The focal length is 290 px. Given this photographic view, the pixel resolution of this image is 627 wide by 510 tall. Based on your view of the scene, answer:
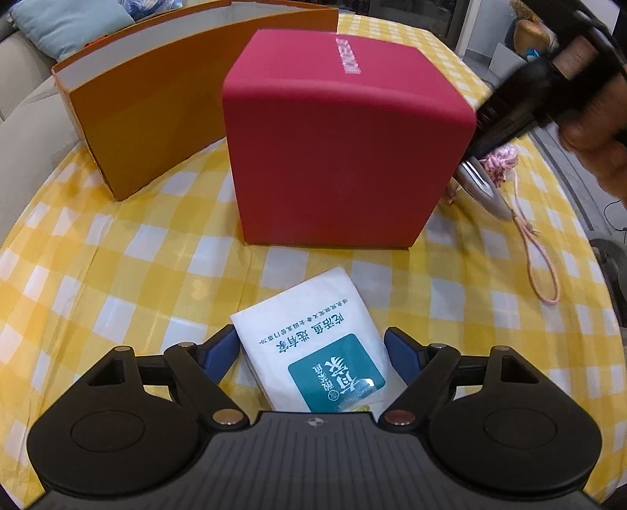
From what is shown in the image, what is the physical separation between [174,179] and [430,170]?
8.14 inches

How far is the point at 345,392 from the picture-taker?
0.419 feet

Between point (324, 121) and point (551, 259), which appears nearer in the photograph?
point (324, 121)

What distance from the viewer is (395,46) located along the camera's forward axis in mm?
158

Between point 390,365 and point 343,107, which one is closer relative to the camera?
point 343,107

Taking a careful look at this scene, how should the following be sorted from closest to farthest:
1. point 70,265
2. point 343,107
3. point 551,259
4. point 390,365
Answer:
point 343,107 → point 390,365 → point 70,265 → point 551,259

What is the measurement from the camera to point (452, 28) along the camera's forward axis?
5.993ft

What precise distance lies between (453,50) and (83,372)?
3.117 metres

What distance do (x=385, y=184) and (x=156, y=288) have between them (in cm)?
15.9

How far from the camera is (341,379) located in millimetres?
130

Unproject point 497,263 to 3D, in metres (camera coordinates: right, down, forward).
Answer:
(0.152, 0.000, 0.210)

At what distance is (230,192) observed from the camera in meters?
0.224

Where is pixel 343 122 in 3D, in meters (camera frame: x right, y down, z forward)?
(0.013, -0.063, 0.120)

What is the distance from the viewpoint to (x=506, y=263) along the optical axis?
0.211 m

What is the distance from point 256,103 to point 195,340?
135mm

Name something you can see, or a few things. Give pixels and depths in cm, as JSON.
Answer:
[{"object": "white tissue packet", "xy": [318, 349], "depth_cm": 13.6}, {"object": "orange open box", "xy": [157, 106], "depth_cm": 18.5}, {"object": "red box", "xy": [341, 137], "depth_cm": 12.7}]

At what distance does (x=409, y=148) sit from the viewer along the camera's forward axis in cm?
13.1

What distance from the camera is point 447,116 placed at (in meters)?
0.115
